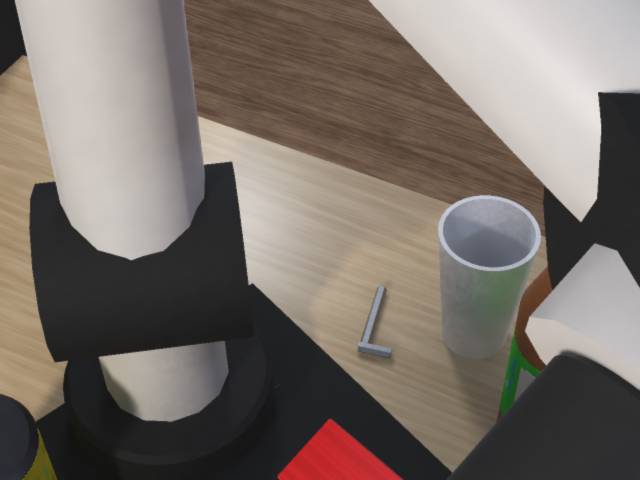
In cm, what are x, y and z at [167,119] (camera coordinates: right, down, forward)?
(-7.6, -6.0, 55.5)

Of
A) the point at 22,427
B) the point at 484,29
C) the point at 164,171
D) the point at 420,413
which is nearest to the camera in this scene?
the point at 484,29

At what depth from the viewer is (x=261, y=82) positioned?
1934 millimetres

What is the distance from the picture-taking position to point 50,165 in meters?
0.91

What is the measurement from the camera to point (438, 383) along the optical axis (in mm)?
758

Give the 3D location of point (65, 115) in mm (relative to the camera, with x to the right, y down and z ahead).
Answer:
(-125, -61, 544)

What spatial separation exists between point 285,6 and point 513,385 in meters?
1.53

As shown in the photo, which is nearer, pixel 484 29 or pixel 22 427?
pixel 484 29

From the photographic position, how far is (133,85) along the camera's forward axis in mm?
532

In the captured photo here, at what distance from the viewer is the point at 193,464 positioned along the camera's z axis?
689mm

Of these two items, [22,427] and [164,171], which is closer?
[164,171]

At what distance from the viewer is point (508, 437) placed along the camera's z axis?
0.31m

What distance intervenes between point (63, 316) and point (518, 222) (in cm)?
30.3

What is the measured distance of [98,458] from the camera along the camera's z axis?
0.70 meters

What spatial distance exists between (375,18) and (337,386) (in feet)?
4.58

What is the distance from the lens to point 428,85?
192.4 centimetres

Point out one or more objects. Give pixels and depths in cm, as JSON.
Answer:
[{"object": "hex key", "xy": [371, 327], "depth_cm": 78.2}]

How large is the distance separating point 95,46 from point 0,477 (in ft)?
0.78
